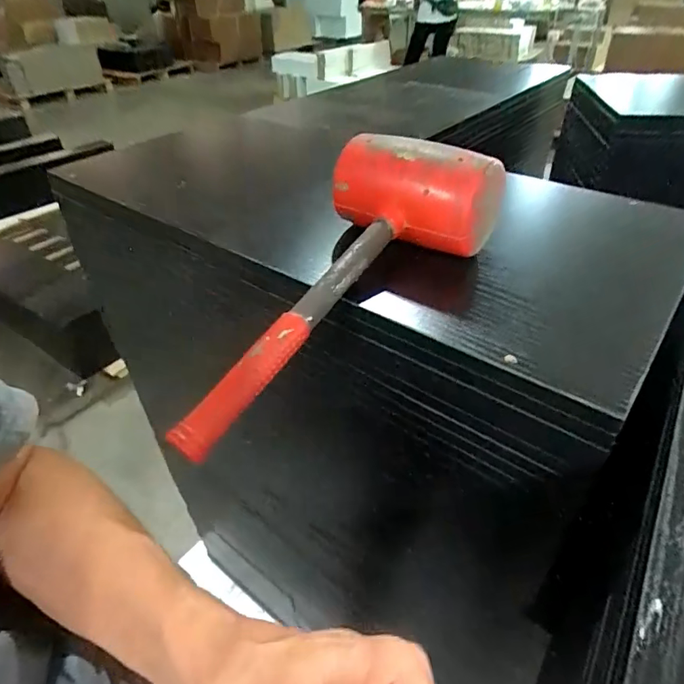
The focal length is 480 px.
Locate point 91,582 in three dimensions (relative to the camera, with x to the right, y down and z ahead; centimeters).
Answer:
(-13.8, 13.2, 26.4)

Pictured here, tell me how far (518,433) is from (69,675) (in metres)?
0.356

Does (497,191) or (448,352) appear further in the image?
(497,191)

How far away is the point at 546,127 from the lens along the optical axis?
93.4 cm

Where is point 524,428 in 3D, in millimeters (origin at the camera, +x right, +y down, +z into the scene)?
(119, 56, 313)

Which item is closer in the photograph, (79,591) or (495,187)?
(79,591)

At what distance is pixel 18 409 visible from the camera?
28.5 cm

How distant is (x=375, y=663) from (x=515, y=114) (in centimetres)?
91.6

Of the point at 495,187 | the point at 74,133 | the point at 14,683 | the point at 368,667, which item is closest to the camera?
the point at 368,667

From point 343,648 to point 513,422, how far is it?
0.602 feet

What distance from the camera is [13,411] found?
282 millimetres

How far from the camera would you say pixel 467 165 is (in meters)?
0.350

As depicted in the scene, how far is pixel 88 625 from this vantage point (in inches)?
10.50

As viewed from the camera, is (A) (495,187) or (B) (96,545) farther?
(A) (495,187)

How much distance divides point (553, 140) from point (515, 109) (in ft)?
0.547

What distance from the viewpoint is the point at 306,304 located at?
330mm

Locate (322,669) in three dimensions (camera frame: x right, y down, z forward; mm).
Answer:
(-7, 117, 172)

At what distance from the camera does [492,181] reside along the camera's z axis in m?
0.352

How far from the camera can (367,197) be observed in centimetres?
38.9

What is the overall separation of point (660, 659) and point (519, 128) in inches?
35.65

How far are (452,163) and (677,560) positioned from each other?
27.8 centimetres

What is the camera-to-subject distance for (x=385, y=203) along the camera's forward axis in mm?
386

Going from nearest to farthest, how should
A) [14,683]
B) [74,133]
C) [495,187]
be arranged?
[14,683]
[495,187]
[74,133]
